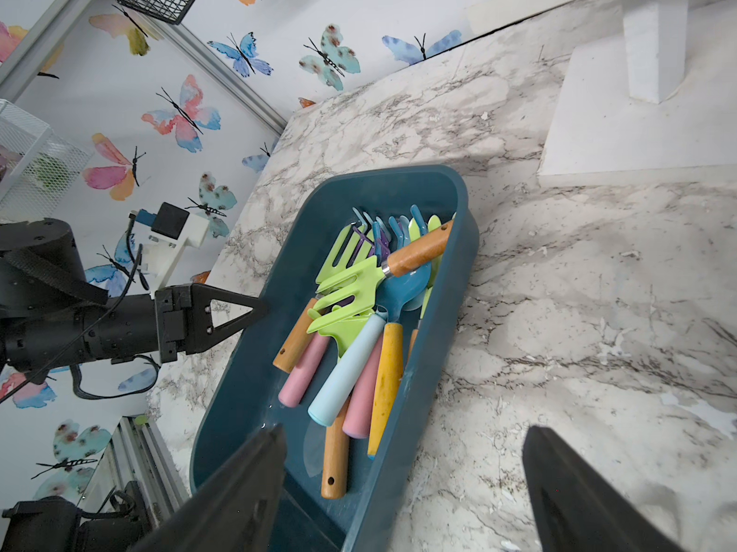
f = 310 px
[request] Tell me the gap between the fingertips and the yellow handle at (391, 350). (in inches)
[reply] 6.8 inches
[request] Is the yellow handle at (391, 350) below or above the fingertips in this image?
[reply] above
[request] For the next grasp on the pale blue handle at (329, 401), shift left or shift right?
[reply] left
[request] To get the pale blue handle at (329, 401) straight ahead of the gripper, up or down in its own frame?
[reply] down
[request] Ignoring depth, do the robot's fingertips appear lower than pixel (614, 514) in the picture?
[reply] no
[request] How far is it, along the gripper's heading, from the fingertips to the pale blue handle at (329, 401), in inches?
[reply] 5.2 inches
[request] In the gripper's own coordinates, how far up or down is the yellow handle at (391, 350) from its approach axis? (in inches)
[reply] down by 3.5 inches
